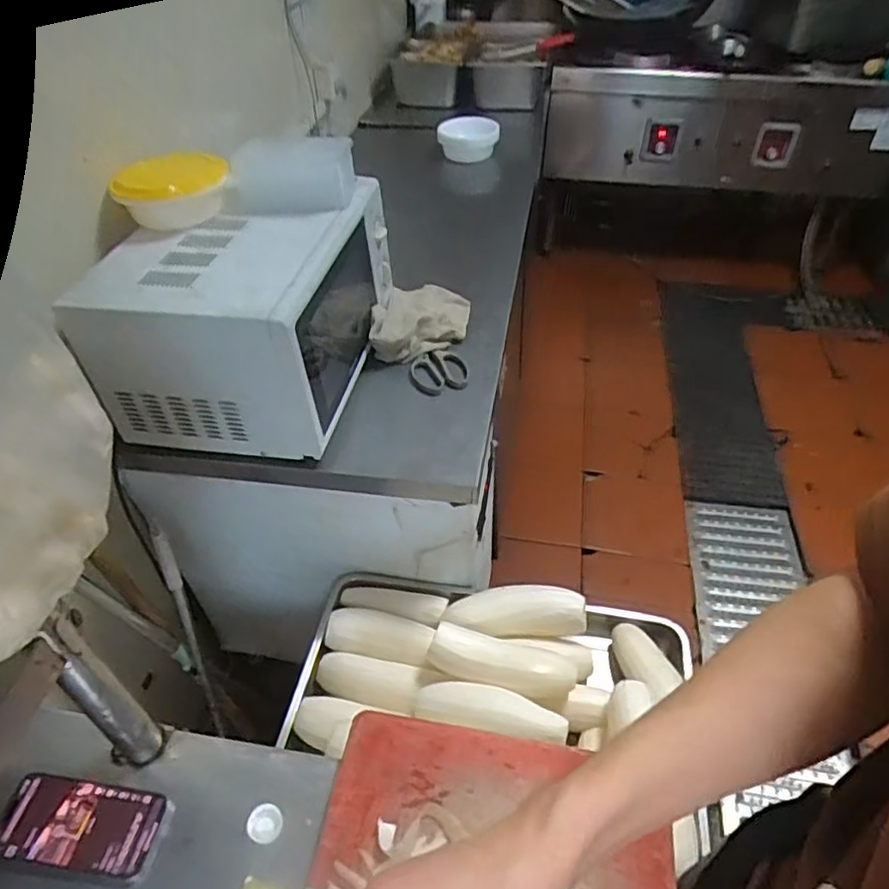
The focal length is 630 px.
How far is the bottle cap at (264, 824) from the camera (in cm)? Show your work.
Edges: (265, 802), (265, 845)
Real size ≈ 3.8 cm
Size in the image = 845 − 802 = 43 px
Distance = focal length × real size / size in the image = 630 × 3.8 / 43 = 55.7 cm
